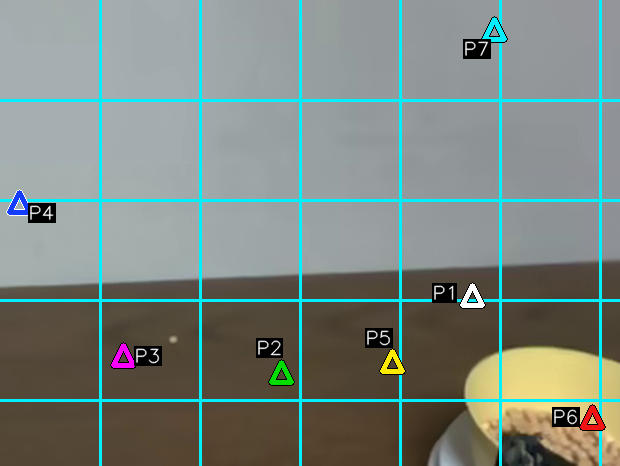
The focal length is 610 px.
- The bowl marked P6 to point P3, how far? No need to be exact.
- Approx. 331 mm
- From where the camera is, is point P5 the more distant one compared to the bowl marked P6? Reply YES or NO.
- YES
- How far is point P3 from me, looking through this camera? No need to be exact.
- Approx. 478 mm
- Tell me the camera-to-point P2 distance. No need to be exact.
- Approx. 477 mm
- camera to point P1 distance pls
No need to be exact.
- Approx. 628 mm
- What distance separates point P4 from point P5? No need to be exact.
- Approx. 360 mm
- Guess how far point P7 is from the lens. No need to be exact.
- Approx. 598 mm
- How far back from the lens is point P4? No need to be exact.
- Approx. 537 mm
